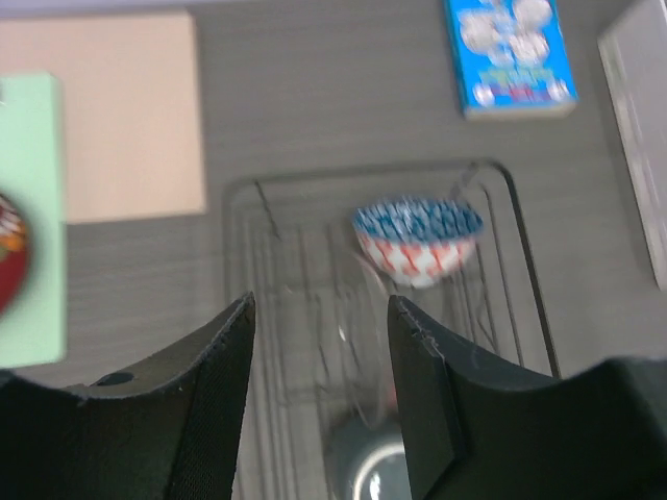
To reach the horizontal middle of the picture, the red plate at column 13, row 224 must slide right.
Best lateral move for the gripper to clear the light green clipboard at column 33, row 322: right.
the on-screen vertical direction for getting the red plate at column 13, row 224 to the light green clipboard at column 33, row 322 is down
